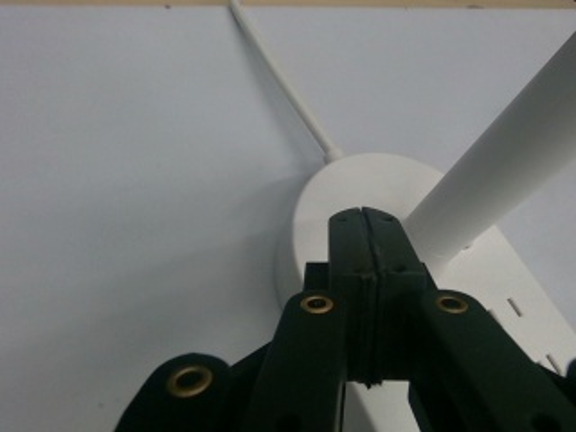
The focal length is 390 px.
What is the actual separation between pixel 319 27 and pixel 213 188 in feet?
0.524

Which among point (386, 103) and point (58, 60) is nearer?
point (58, 60)

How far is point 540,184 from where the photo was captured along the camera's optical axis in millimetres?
99

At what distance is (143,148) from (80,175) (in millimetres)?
28

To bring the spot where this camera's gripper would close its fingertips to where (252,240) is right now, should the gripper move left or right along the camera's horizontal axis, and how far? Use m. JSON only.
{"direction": "left", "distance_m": 0.035}

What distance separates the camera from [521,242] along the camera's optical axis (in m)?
0.210

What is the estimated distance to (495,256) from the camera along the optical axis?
0.517ft

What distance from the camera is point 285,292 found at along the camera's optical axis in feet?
0.483

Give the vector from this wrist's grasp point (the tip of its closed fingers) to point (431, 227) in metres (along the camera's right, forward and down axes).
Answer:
(0.027, 0.015, -0.003)

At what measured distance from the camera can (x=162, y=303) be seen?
147 millimetres

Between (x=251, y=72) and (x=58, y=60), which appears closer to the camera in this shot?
(x=58, y=60)

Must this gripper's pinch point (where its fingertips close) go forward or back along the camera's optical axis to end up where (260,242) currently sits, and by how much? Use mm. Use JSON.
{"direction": "forward", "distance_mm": 58}

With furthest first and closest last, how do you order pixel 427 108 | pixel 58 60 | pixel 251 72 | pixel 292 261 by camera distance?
pixel 427 108 > pixel 251 72 > pixel 58 60 > pixel 292 261

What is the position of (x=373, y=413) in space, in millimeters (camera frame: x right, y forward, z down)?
(26, 114, 59)

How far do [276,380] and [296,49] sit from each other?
0.769 feet

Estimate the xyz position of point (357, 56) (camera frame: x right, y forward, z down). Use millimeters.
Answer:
(48, 263, -109)

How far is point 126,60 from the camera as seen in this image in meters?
0.207

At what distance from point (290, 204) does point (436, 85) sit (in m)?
0.163

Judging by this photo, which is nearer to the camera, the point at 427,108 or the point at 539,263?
the point at 539,263

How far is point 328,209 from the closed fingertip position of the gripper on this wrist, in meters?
0.041

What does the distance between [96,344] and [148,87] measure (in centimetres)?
12.6

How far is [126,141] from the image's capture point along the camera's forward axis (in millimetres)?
180

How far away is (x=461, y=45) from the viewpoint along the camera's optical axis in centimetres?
31.3

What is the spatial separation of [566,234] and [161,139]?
23.6cm

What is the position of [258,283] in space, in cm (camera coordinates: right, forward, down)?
(-1.2, 15.9, 2.7)

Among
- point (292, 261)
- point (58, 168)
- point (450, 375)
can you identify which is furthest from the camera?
point (58, 168)

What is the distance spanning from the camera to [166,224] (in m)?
0.164
